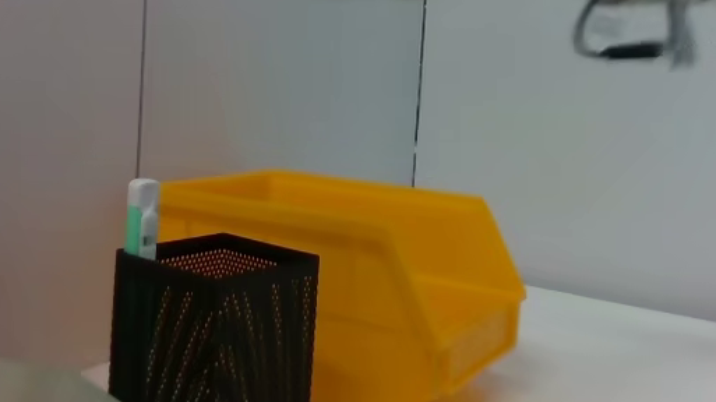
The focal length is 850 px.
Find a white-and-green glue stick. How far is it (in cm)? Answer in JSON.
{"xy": [141, 217], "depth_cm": 41.1}
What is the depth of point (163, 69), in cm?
59.0
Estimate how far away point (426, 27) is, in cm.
91.0
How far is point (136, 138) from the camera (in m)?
0.57
